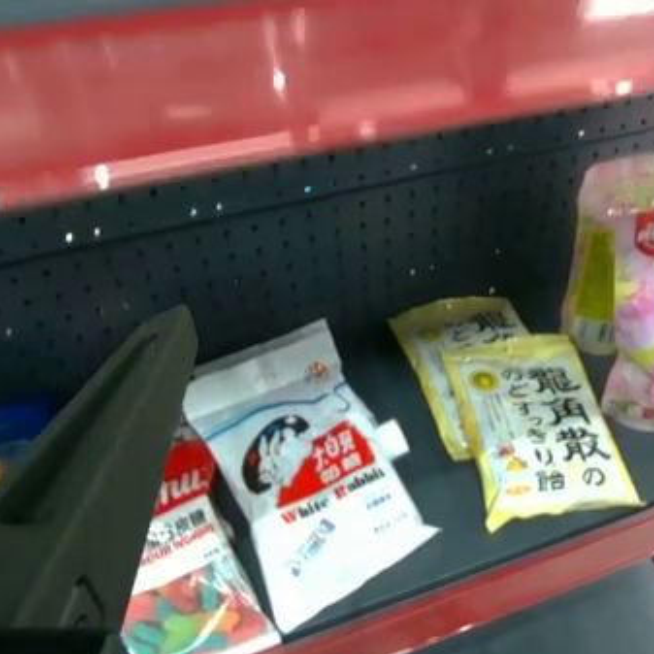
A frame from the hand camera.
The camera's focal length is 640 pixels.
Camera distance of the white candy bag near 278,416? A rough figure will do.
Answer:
53 centimetres
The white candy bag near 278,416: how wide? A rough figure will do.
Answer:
12 centimetres
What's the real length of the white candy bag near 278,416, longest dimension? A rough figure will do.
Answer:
22 centimetres
